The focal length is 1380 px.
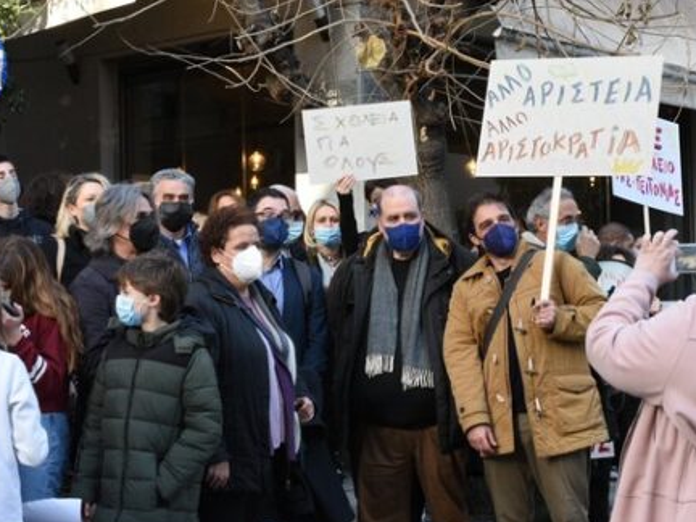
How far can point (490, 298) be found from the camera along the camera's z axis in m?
6.37

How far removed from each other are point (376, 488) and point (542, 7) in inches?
211

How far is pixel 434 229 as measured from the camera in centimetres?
692

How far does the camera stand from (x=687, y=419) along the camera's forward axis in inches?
132

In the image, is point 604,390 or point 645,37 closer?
point 604,390

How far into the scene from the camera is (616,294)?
367 cm

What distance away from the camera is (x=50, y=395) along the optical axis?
5.95 m

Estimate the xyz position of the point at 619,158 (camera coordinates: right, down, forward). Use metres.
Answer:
(1.14, -0.43, 5.76)

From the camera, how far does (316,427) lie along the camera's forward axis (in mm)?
6604

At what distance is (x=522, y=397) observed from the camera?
626 centimetres

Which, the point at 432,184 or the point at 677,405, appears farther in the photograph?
the point at 432,184

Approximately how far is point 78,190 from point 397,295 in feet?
5.75

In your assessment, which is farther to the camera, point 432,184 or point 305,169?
point 305,169

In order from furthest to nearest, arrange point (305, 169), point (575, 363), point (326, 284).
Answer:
1. point (305, 169)
2. point (326, 284)
3. point (575, 363)

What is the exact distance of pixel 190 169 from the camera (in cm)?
1316

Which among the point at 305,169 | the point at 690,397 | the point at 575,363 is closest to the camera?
the point at 690,397

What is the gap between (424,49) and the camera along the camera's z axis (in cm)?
873

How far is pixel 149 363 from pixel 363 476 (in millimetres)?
1661

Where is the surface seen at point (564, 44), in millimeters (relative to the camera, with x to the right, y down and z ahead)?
(1624, -1624, 10308)

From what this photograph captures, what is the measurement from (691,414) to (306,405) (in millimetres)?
3193

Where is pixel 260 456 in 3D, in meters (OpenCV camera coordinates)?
(-0.38, 0.84, 5.92)

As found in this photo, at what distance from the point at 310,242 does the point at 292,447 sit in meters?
2.04

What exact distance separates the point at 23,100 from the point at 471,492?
573 centimetres
